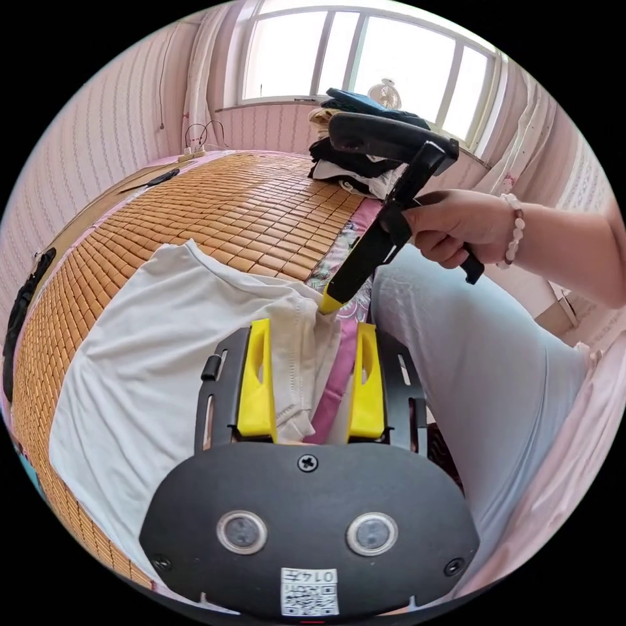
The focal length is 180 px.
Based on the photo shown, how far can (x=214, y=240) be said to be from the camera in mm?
263

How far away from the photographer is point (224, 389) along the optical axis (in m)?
0.07

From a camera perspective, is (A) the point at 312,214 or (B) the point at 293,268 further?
(A) the point at 312,214

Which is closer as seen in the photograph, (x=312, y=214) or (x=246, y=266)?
(x=246, y=266)

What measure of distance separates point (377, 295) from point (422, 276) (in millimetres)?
71

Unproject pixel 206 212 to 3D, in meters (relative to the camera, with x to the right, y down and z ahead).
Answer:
(-0.238, -0.228, 0.315)

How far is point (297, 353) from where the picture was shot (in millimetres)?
175

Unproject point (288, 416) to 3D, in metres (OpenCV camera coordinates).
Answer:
(-0.025, 0.085, 0.146)

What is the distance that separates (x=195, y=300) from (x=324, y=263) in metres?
0.18

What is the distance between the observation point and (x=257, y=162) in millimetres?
572

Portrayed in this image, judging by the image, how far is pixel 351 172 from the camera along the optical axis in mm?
404

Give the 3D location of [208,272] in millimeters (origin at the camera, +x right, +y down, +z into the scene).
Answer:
(-140, -60, 209)

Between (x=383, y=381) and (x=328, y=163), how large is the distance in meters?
0.59

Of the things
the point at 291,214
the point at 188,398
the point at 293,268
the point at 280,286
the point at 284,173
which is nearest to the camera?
the point at 188,398

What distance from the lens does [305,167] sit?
0.55 metres

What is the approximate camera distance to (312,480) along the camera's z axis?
4.1 cm

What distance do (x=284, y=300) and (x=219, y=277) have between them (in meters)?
0.10

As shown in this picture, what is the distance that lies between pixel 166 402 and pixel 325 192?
0.53 m

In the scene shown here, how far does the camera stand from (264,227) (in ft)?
0.96

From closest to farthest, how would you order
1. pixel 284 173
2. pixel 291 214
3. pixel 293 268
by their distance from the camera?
1. pixel 293 268
2. pixel 291 214
3. pixel 284 173

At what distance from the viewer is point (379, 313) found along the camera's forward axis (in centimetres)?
25.4

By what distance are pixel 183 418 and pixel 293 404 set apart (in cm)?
10.3

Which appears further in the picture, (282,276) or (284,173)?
(284,173)
